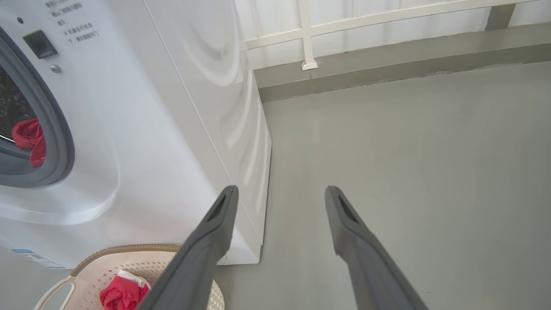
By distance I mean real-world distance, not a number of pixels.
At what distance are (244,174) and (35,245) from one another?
52.9cm

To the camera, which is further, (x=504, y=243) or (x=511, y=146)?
(x=511, y=146)

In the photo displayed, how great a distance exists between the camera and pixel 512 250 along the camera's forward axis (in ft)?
1.31

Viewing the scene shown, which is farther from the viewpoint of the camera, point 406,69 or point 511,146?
point 406,69

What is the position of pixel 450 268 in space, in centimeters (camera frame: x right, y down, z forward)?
(34.8, 22.3, 40.2)

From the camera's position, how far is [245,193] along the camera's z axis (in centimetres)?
44.2

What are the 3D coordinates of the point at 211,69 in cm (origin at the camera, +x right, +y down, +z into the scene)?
(-10.3, -13.7, 36.1)

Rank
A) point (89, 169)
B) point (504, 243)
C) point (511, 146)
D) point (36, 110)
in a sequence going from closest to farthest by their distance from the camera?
1. point (36, 110)
2. point (89, 169)
3. point (504, 243)
4. point (511, 146)

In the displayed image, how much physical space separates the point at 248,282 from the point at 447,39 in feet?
4.63

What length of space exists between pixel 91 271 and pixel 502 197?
3.095 ft

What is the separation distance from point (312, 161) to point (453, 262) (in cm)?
44.3

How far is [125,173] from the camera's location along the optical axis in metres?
0.29

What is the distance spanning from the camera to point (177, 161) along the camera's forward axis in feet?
0.89

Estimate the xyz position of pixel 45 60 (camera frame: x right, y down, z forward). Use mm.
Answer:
(-237, -98, 220)

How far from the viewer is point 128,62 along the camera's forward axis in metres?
0.20

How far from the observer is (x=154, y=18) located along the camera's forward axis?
0.23m

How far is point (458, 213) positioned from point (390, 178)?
17.1 centimetres

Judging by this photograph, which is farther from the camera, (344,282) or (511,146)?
(511,146)

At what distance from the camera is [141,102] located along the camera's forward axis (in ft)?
0.73

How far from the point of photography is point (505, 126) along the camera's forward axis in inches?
26.27

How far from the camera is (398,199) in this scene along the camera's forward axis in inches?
21.60

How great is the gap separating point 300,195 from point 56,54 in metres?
0.55

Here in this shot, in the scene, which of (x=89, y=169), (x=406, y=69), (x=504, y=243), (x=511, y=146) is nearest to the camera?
(x=89, y=169)
